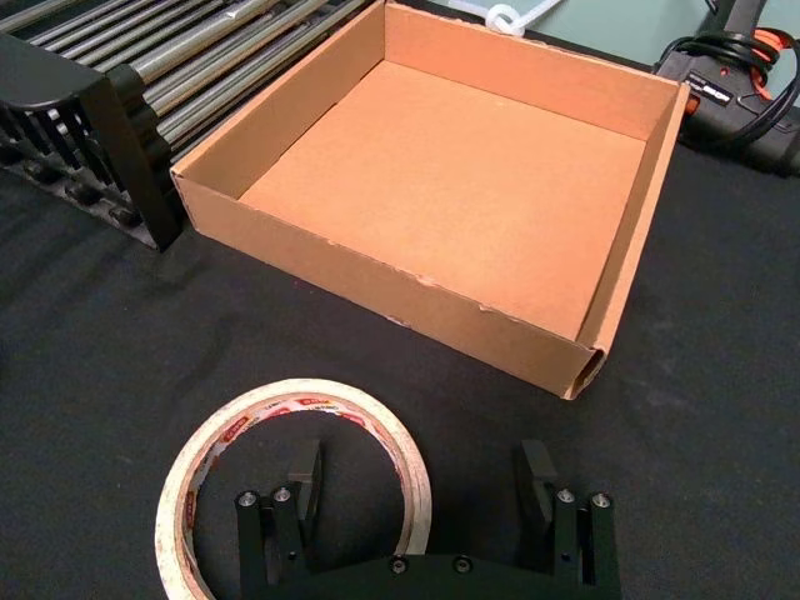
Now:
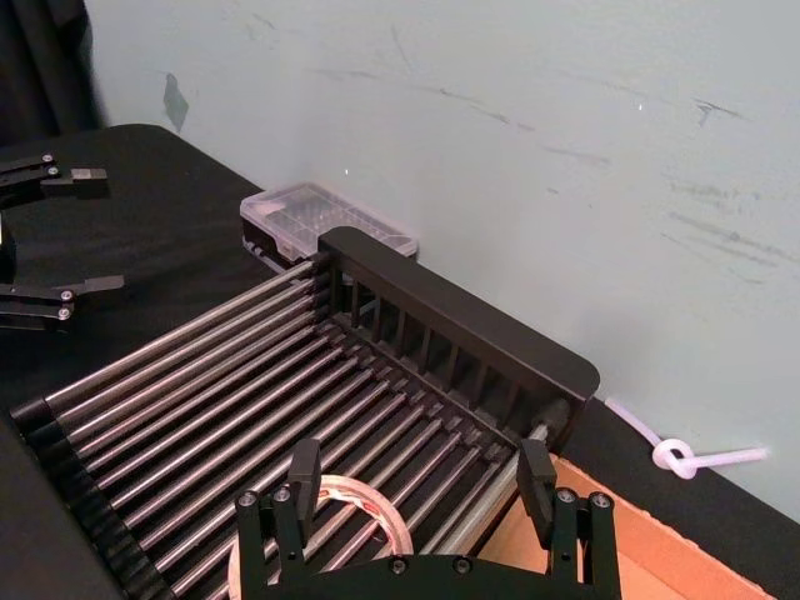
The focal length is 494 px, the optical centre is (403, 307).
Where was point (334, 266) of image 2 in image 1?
out of view
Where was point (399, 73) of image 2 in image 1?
out of view
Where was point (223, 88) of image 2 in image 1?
out of view
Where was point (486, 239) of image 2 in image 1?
out of view
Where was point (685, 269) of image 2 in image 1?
out of view
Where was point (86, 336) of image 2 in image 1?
out of view
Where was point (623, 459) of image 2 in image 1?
hidden
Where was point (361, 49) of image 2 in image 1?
out of view
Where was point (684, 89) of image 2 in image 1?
out of view
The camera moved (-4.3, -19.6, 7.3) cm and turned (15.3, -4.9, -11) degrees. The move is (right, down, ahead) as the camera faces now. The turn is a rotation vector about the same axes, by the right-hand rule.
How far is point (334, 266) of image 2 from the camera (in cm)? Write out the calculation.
Match in image 1: out of view, so can't triangulate
Estimated depth: about 36.9 cm
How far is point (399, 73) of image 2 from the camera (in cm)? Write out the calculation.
Match in image 1: out of view, so can't triangulate
Estimated depth: about 38.1 cm
